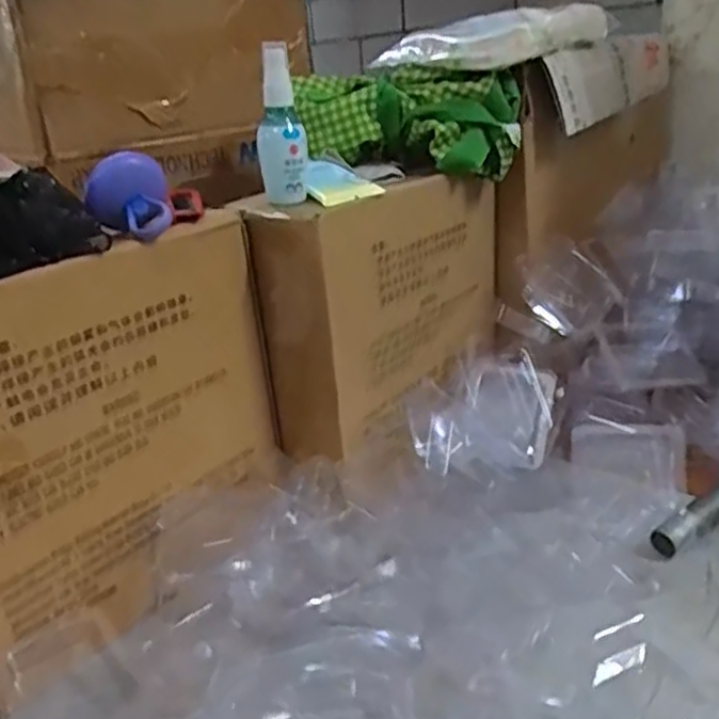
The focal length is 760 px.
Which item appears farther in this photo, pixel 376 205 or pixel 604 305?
pixel 604 305

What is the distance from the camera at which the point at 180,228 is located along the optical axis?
0.552 meters

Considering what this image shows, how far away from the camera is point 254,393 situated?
25.31 inches

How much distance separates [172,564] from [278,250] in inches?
10.15

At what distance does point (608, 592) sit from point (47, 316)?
436 millimetres

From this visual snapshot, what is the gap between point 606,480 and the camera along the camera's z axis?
0.649 metres

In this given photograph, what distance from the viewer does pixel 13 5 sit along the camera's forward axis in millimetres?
674

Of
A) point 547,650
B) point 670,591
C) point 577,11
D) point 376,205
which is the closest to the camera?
point 547,650

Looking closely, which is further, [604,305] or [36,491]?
[604,305]

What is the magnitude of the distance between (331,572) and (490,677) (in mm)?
140

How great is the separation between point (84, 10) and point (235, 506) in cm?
48.1

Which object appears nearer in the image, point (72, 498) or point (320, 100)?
point (72, 498)

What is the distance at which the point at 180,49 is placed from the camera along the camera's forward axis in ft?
2.572

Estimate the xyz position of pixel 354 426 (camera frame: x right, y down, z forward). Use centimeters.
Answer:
(-0.4, 5.7, 64.8)

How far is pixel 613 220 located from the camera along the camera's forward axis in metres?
0.780

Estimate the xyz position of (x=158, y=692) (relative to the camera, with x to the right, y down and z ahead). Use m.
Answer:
(-0.138, 0.229, 0.520)

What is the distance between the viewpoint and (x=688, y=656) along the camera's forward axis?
493 mm

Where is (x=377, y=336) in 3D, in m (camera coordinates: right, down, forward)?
(0.015, -0.020, 0.649)

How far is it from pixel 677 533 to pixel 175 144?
608 mm

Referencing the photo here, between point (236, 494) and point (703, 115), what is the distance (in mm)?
767

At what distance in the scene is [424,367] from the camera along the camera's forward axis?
28.81 inches

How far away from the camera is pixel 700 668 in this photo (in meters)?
0.484

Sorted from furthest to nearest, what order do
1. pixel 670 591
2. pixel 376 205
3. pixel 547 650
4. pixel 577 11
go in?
pixel 577 11, pixel 376 205, pixel 670 591, pixel 547 650
